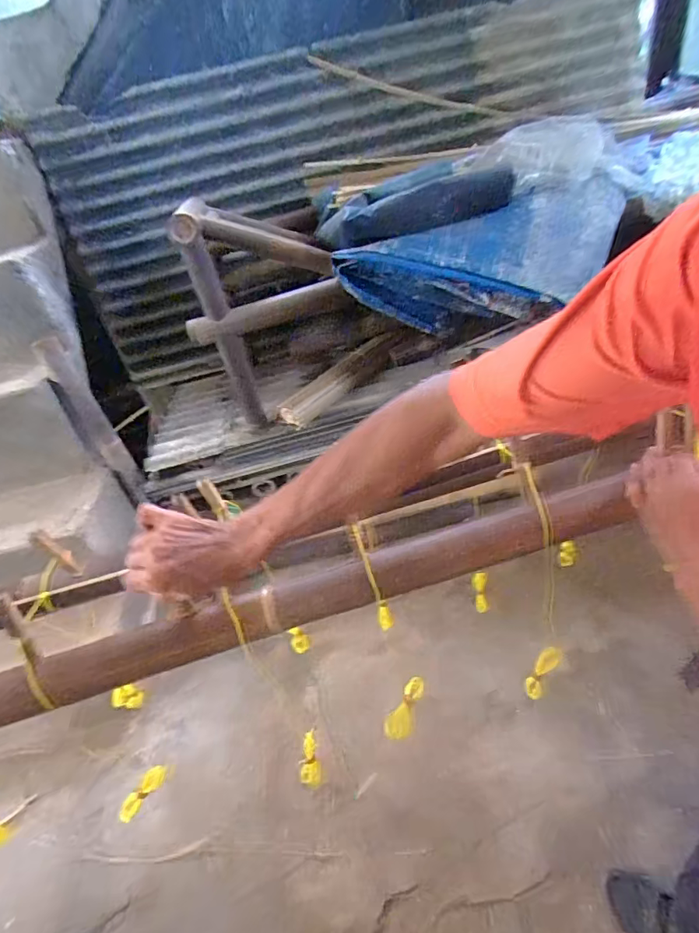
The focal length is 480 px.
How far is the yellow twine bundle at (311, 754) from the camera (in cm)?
64.1
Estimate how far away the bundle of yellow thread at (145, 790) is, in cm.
58.6
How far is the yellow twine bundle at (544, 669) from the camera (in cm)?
64.8
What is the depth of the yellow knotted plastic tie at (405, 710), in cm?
61.6
